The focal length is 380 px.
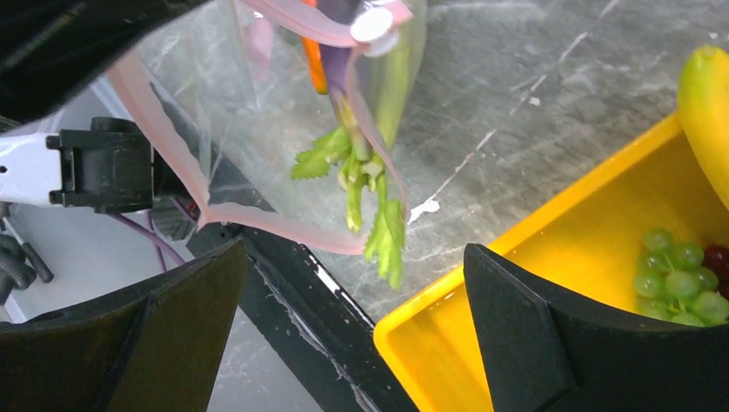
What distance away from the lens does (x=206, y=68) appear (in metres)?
0.45

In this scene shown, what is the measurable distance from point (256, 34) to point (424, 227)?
0.926ft

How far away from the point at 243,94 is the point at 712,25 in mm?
423

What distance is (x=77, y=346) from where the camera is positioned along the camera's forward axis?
0.06 m

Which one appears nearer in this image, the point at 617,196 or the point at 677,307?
the point at 677,307

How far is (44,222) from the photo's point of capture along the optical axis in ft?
1.98

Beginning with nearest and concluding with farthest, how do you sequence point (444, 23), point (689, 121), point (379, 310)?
point (689, 121)
point (444, 23)
point (379, 310)

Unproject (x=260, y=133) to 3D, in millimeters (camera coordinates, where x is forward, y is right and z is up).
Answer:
(427, -117, 82)

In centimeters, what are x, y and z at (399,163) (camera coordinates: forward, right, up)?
(36.4, 3.4, 4.1)

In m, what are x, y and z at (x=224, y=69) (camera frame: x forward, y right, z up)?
(0.442, -0.164, 0.160)

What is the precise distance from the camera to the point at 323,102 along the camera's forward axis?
0.39 meters

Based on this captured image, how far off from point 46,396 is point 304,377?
393 mm

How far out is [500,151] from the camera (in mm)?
326

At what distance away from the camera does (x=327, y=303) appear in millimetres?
406

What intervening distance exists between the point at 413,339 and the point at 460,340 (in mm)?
46

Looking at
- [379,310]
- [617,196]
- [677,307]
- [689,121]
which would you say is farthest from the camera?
[379,310]

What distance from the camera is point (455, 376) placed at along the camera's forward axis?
1.126 ft

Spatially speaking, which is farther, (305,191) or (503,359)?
(305,191)

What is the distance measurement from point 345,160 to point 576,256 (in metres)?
0.21

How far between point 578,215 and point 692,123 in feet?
0.36

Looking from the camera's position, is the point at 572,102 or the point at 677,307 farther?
the point at 572,102

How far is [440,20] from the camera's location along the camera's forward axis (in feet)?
1.11

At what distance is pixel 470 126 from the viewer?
335 mm
